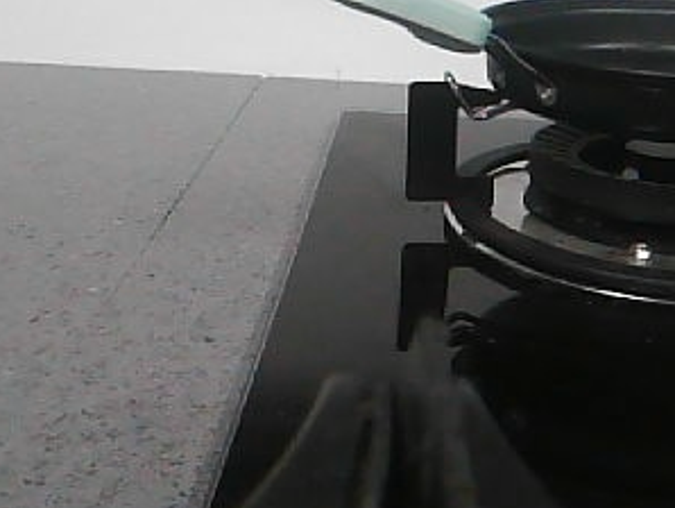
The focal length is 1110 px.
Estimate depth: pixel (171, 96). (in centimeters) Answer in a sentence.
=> The camera sees pixel (171, 96) at a depth of 67.4 centimeters.
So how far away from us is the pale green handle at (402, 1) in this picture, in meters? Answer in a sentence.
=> The pale green handle at (402, 1) has a depth from the camera of 0.354 meters.
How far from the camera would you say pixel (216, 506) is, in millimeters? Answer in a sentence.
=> The distance from the camera to pixel (216, 506) is 281 millimeters.
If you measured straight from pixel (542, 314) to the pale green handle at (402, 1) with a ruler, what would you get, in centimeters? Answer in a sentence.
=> As the crow flies, pixel (542, 314) to the pale green handle at (402, 1) is 11.9 centimeters.
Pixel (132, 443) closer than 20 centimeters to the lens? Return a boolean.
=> false
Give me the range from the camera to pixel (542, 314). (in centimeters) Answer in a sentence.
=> Pixel (542, 314) lies at roughly 38.7 centimeters from the camera.
